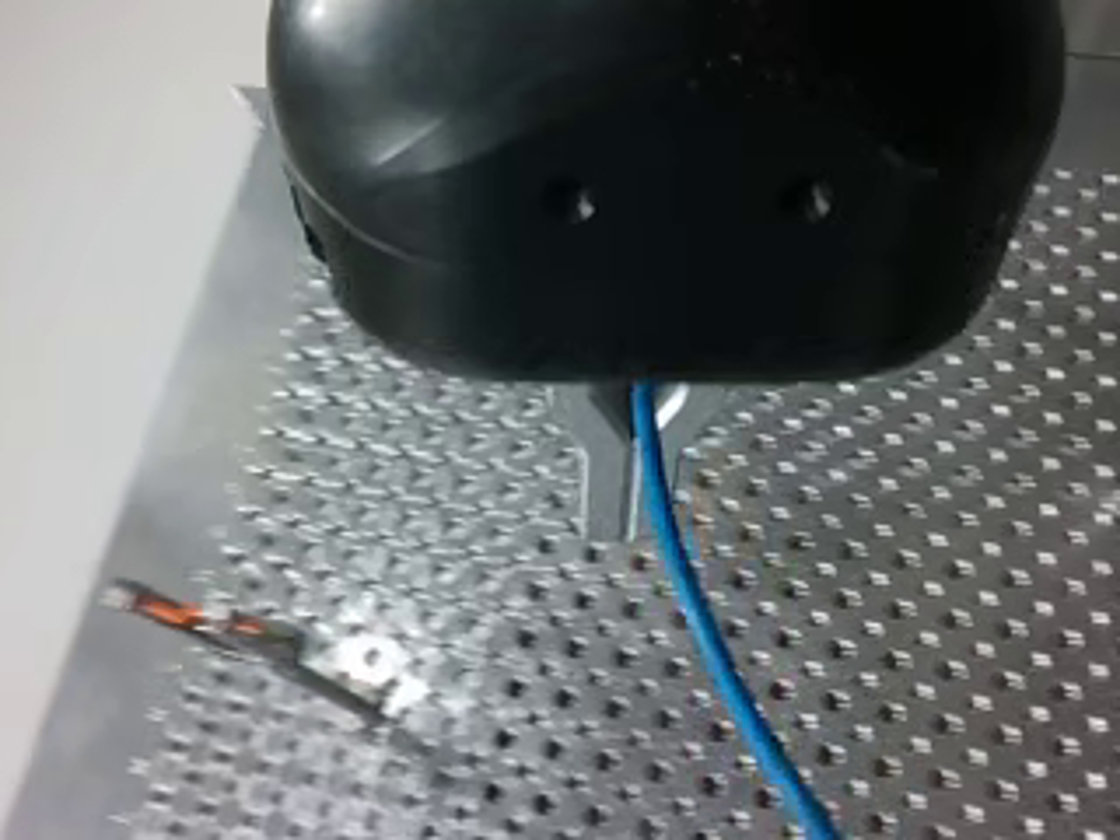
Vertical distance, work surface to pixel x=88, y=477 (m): 0.000
